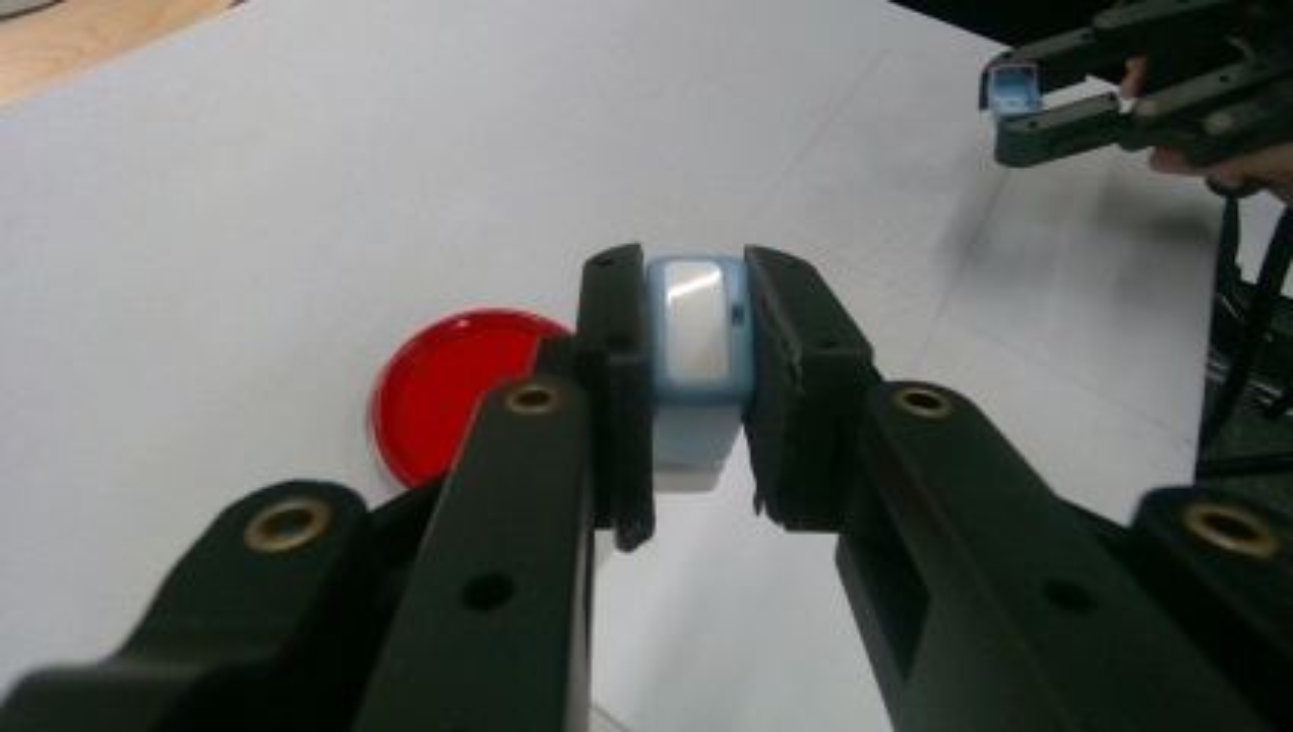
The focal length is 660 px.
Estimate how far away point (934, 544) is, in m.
0.062
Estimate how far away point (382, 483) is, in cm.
21.0
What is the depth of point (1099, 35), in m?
0.261
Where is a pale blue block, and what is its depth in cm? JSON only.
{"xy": [696, 337], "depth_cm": 10.3}
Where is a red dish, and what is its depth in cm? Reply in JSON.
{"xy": [452, 391], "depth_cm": 21.8}
